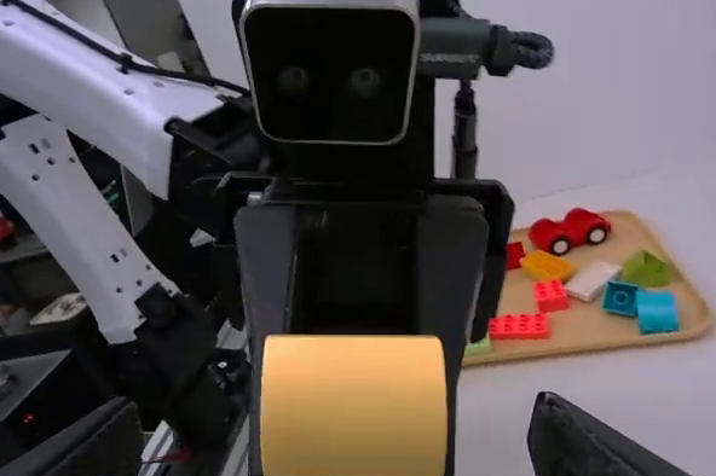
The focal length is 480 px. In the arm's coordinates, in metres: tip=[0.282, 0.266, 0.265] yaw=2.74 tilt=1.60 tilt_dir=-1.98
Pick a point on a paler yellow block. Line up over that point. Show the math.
Paler yellow block: pixel (354, 417)
Where the gripper would land: (333, 420)
Error right in the picture ≈ 0.008 m
Error up in the picture ≈ -0.014 m
Picture right, in the arm's axes = (cos(yaw), sin(yaw)) = (cos(2.74), sin(2.74)) = (-0.920, 0.391)
Picture up, in the arm's axes = (-sin(yaw), cos(yaw)) = (-0.391, -0.920)
Move = error right × picture right + error up × picture up = 0.008 × (-0.920, 0.391) + (-0.014) × (-0.391, -0.920) = (-0.002, 0.016) m
New position = tip + move = (0.282, 0.266) + (-0.002, 0.016) = (0.280, 0.282) m
Distance to move = √((-0.002)² + 0.016²) = 0.016 m
Lined up before the move (within 0.02 m)? 0.016 < 0.02, so yes
